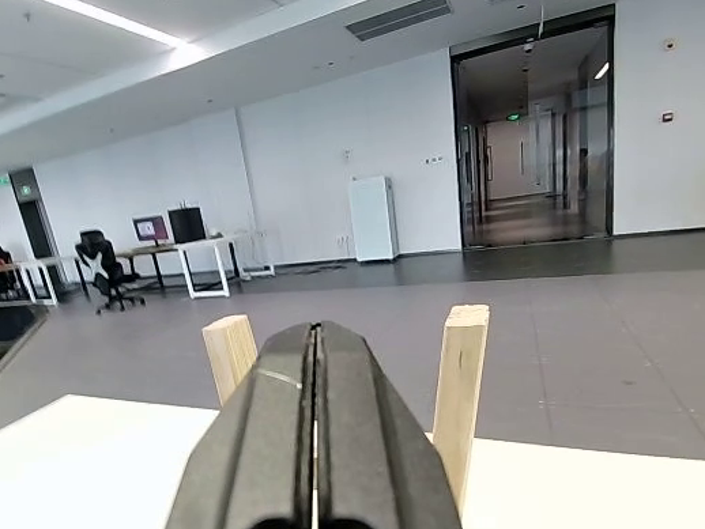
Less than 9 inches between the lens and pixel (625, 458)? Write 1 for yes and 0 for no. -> 0
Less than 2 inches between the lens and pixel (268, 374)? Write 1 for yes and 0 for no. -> 0
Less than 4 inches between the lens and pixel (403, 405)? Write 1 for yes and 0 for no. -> 1
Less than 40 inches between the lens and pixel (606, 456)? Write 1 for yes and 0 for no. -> 1
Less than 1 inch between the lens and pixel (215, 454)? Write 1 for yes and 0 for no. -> 0
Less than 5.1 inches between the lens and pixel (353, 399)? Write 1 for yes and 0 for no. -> 1
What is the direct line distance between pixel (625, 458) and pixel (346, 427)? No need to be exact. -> ~18 inches
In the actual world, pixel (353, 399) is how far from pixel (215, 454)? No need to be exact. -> ~1 inch
